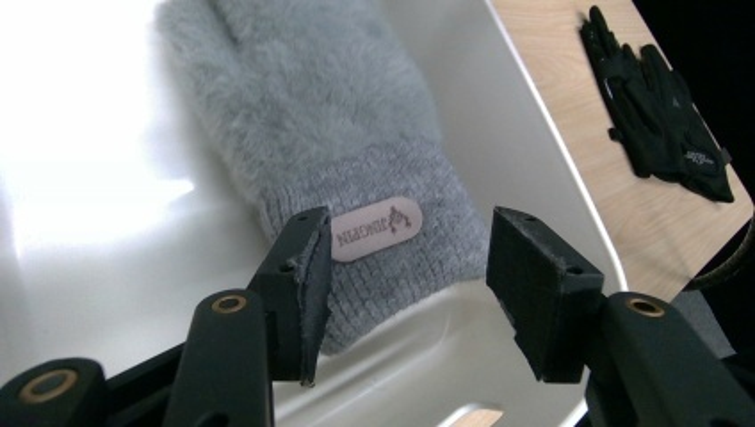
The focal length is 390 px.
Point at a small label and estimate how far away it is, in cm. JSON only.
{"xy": [376, 230], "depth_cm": 13.6}
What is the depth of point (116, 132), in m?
0.170
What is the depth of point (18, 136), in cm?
15.1
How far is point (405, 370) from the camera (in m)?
0.199
